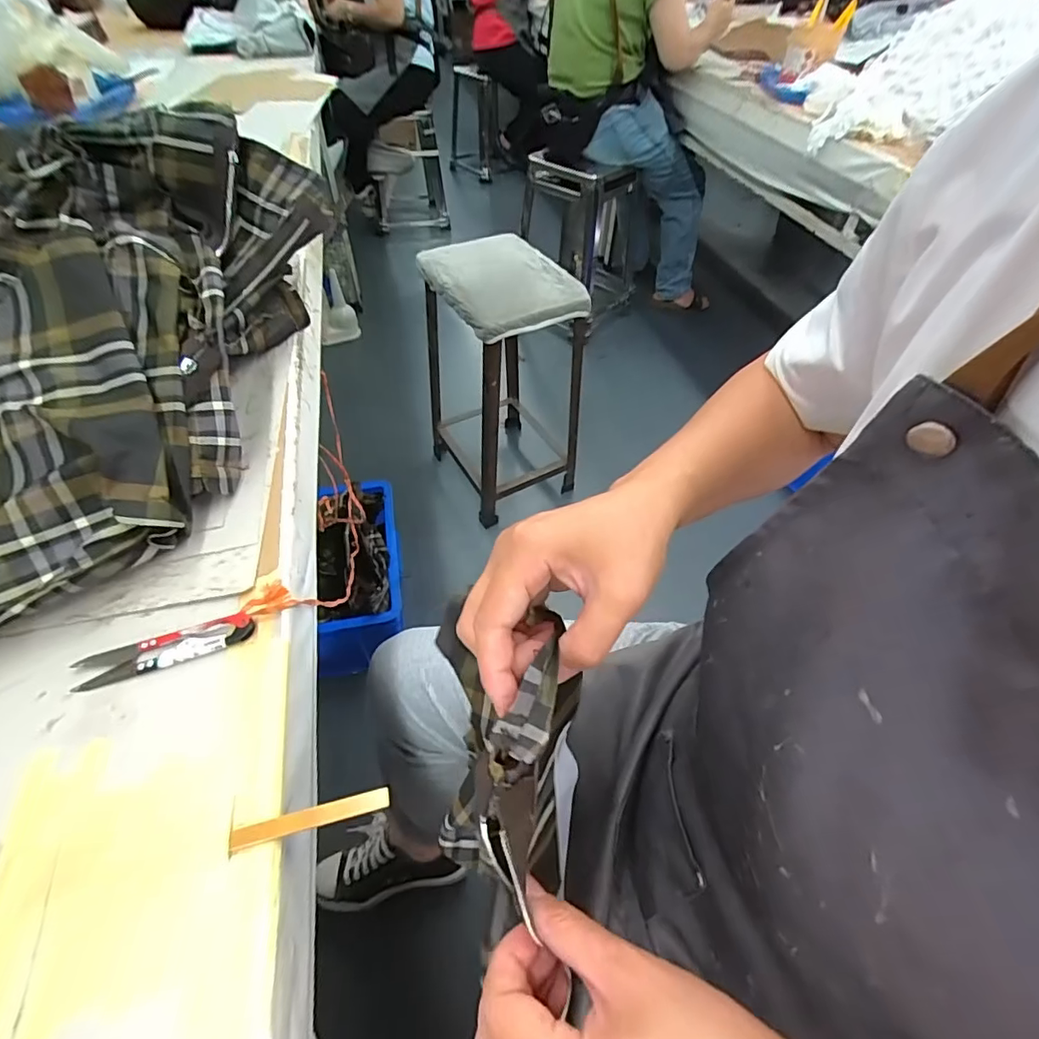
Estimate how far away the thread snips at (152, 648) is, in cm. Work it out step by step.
Opposite edges: (74, 686), (252, 634)
Actual span ≈ 11.7 cm
Apparent span = √((252 − 74)² + (686 − 634)²) = 185 px
Focal length ≈ 530 px
Distance from the camera = focal length × actual span / apparent span = 530 × 11.7 / 185 = 33.5 cm
